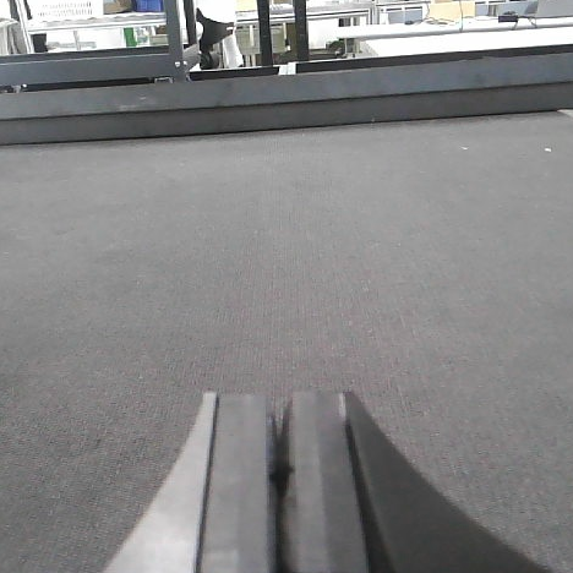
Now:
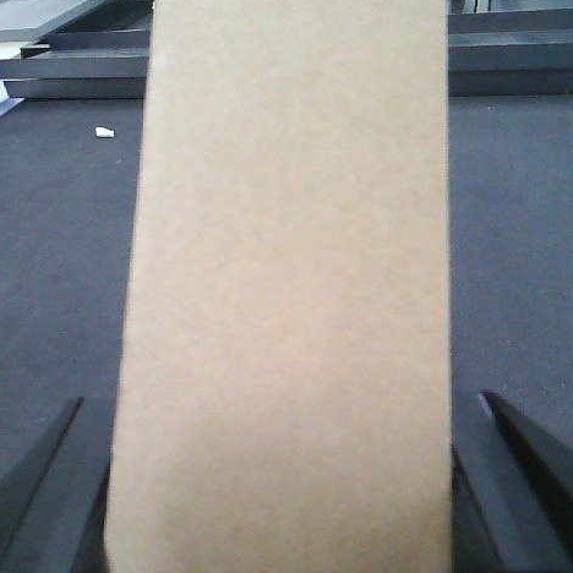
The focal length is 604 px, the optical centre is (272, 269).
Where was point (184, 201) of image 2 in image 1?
out of view
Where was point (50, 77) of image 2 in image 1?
out of view
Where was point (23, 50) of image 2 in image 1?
out of view
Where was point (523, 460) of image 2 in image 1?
on the gripper
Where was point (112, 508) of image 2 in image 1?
out of view
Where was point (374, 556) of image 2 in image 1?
out of view
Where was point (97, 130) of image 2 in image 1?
out of view
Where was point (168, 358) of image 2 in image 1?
out of view
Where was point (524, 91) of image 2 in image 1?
[335, 122]
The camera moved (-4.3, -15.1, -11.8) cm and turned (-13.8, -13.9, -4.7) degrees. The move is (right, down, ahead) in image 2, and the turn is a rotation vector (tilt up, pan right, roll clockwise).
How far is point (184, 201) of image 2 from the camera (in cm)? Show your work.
Match in image 1: out of view, so can't triangulate
Depth by eye ≈ 9.4 cm
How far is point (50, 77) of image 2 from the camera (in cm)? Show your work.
Match in image 1: out of view, so can't triangulate
Depth by eye ≈ 117.4 cm
